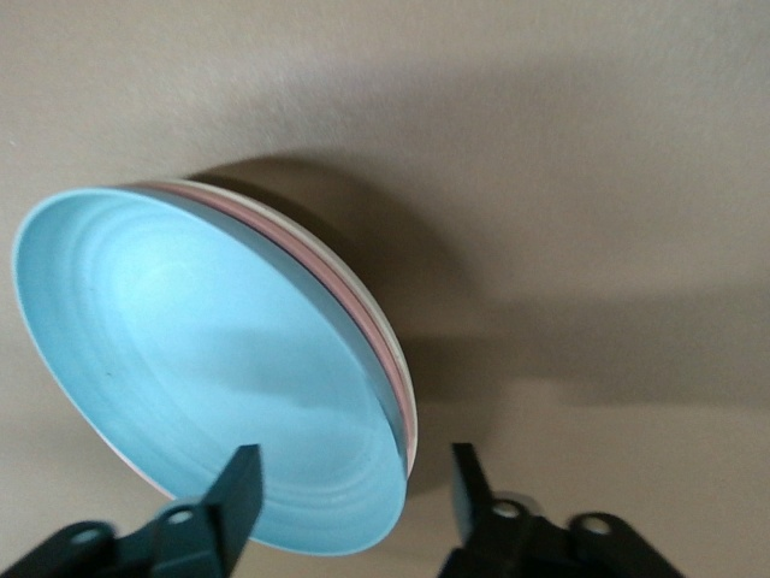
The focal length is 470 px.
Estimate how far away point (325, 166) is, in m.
0.179
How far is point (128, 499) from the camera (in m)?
0.322
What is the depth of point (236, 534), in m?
0.128
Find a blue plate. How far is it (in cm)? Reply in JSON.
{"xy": [194, 342], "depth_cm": 21.6}
